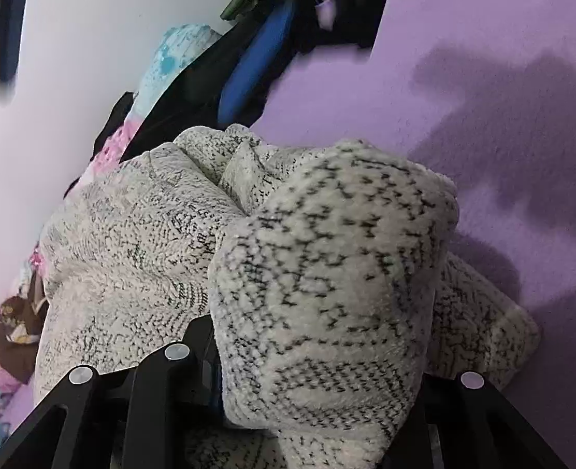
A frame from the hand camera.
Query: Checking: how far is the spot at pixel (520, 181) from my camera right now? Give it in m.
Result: That's 0.135 m.
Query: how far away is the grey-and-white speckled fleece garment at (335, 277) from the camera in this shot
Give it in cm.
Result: Estimated at 5.1 cm.
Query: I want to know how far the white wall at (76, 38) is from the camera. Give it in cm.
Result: Close to 84.7 cm.
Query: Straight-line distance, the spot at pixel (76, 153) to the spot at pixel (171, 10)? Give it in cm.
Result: They're about 67.6 cm apart.
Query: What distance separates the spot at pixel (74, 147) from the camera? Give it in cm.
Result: Roughly 101.1 cm.
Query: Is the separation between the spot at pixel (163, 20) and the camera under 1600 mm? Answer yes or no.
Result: Yes.
